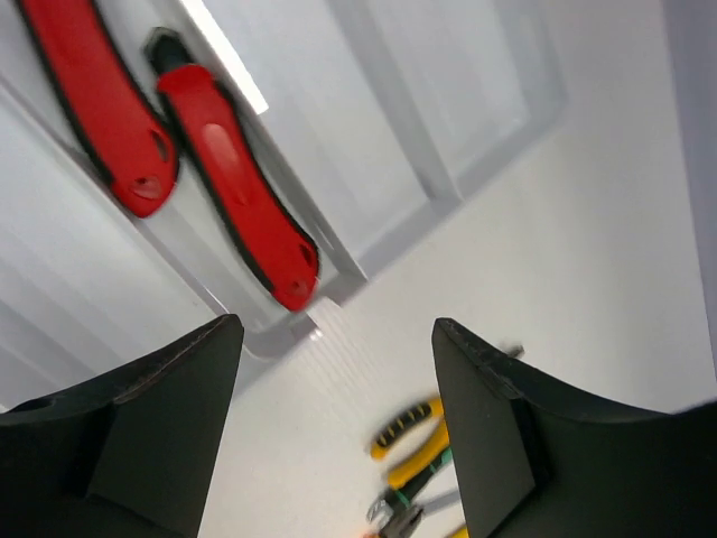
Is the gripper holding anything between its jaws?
No, there is nothing held between the jaws.
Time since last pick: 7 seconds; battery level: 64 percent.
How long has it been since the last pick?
It has been 7 seconds since the last pick.
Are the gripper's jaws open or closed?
The gripper's jaws are open.
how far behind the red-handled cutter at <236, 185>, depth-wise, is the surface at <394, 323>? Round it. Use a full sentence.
Along the optical axis, the surface at <394, 323> is offset behind the red-handled cutter at <236, 185> by 10 cm.
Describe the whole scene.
Two black gripper jaws reach in over a pale surface. A light, divided tray holds red and black utility knives, and a few hand tools, some with yellow handles, lie outside it near the jaws.
